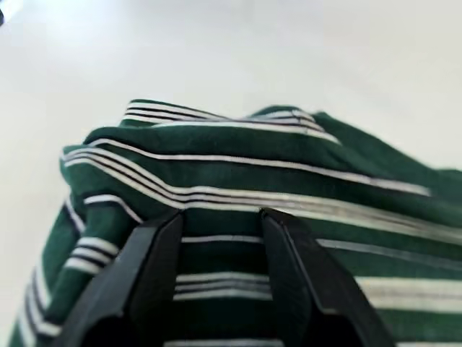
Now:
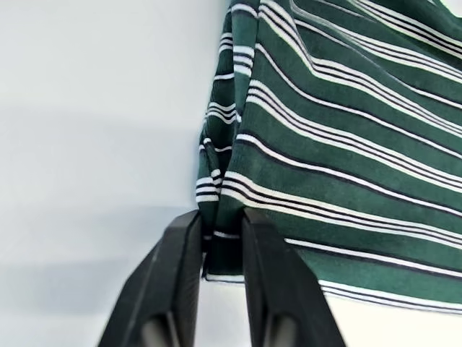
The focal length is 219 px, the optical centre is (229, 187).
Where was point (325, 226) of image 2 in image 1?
out of view
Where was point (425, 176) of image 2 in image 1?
out of view
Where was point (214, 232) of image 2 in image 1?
moved
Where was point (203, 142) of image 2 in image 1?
moved
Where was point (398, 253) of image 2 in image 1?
out of view
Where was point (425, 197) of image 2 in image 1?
out of view
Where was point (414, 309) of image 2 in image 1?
out of view
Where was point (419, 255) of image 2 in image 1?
out of view
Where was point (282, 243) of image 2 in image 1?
on the gripper
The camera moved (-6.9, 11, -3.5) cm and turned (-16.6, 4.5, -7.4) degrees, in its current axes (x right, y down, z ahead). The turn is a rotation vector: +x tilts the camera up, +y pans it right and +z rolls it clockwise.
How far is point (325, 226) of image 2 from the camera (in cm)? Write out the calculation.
Same point in image 1: out of view, so can't triangulate
Estimated depth ≈ 12.2 cm
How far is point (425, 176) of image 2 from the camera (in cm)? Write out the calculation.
Same point in image 1: out of view, so can't triangulate
Estimated depth ≈ 14.6 cm
